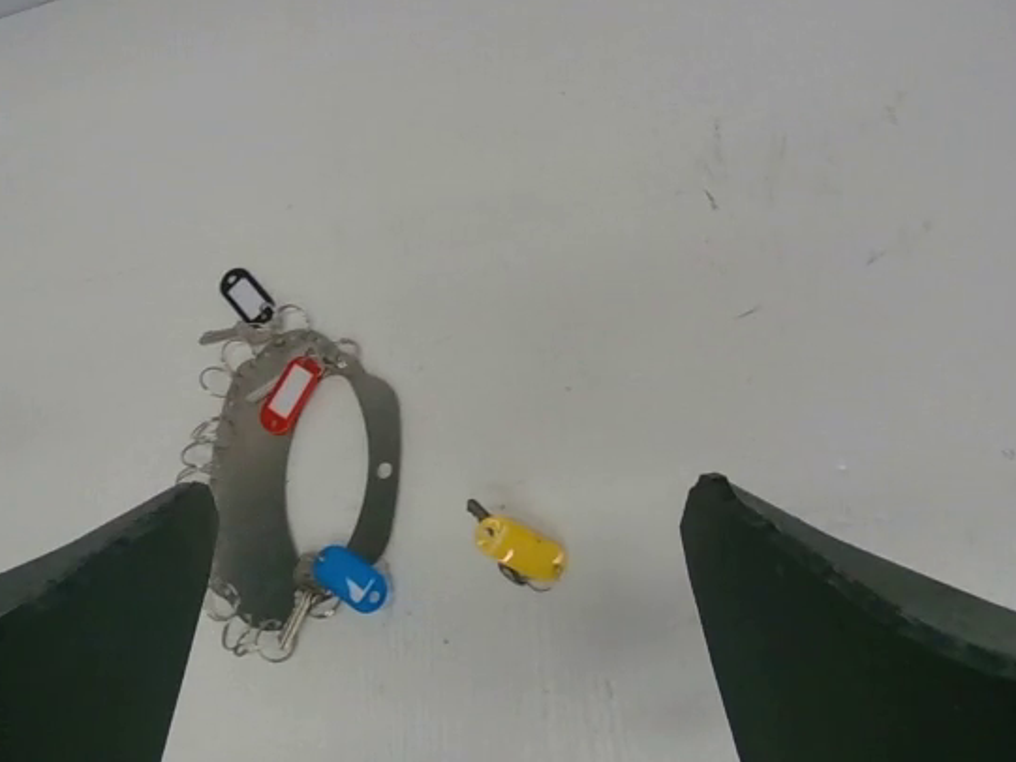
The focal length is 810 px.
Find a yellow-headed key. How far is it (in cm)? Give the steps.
Position in the image: (526, 554)
Edge pixels: (476, 530), (560, 575)
Size in pixels = sqrt((560 - 476)**2 + (575 - 530)**2) = 95 px
Actual size ~ 4.7 cm
Distance from the camera = focal length * actual size / size in pixels = 810 * 4.7 / 95 = 40.1 cm
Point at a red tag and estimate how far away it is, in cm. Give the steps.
Position in the image: (301, 380)
Edge pixels: (269, 431), (312, 358)
Size in pixels = sqrt((312 - 269)**2 + (431 - 358)**2) = 85 px
Actual size ~ 4.9 cm
Distance from the camera = focal length * actual size / size in pixels = 810 * 4.9 / 85 = 46.7 cm
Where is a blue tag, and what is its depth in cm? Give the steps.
Position in the image: (344, 573)
Edge pixels: (317, 555), (384, 603)
Size in pixels = sqrt((384 - 317)**2 + (603 - 555)**2) = 82 px
Actual size ~ 4.5 cm
Distance from the camera = focal length * actual size / size in pixels = 810 * 4.5 / 82 = 44.5 cm
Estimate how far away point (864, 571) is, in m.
0.097
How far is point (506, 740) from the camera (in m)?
0.393
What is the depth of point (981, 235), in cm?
39.4
